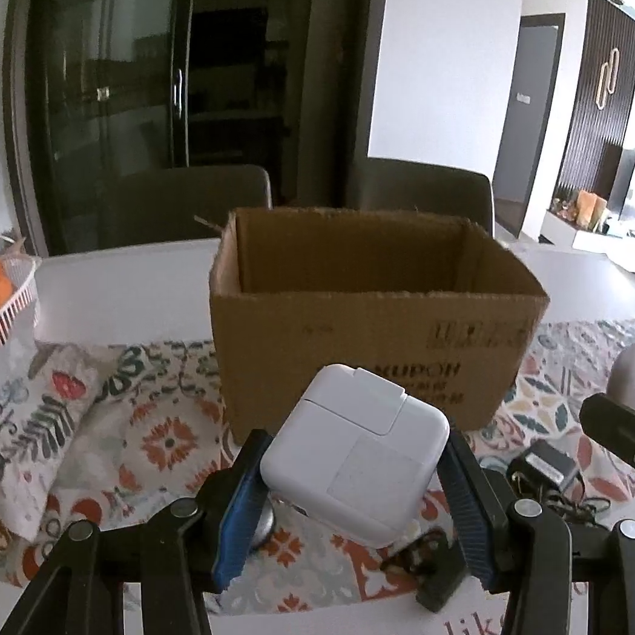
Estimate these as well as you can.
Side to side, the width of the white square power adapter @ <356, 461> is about 4.3 centimetres.
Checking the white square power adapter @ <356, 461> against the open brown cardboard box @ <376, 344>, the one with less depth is the white square power adapter.
